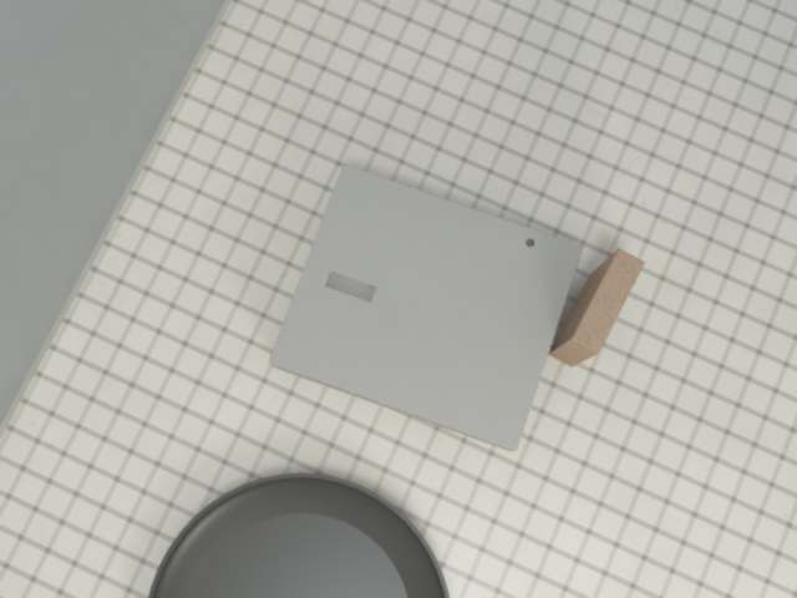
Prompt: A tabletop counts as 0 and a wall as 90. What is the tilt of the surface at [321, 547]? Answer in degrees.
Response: 0

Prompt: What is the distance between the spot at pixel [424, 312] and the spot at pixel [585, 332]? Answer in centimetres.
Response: 11

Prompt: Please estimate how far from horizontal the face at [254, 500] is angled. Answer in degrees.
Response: 24

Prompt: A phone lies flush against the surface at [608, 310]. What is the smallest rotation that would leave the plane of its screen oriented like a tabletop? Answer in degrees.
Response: 0

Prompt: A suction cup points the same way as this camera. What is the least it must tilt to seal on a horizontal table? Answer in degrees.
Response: 10

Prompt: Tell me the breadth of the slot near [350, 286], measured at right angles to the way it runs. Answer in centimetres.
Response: 1

